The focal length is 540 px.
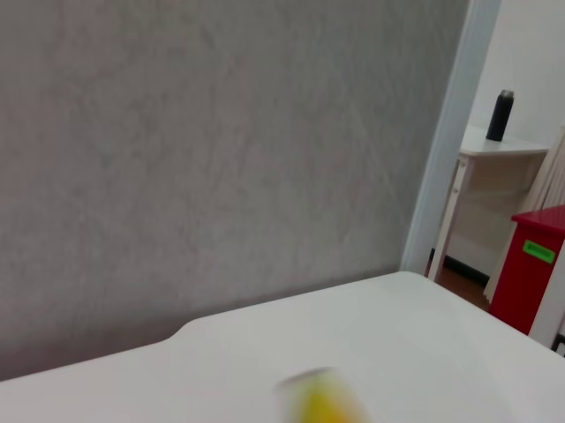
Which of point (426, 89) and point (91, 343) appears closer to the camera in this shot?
point (91, 343)

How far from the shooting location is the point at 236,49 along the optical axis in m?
0.54

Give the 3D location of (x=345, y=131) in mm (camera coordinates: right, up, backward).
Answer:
(85, 102, -666)

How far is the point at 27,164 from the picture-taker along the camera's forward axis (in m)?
0.47

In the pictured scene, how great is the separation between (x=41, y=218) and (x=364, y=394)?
35.3cm

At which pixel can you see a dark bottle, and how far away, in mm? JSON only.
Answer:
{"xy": [500, 115], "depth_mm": 1703}

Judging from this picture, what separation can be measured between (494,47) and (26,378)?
182.5cm

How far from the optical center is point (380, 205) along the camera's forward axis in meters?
0.76

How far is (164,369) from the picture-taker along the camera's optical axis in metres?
0.54

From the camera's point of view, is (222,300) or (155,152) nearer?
(155,152)

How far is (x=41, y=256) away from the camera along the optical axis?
503 millimetres

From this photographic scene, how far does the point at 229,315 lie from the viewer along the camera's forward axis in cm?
64.5

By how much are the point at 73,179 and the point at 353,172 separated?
35.4 cm

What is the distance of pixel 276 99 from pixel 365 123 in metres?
0.15

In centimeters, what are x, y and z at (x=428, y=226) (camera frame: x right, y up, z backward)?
(23.5, -2.0, -83.5)

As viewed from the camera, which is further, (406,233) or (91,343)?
(406,233)

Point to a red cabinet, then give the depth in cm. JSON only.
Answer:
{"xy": [530, 274], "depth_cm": 142.0}

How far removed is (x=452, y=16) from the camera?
70.3cm

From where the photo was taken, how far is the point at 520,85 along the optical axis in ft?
5.88
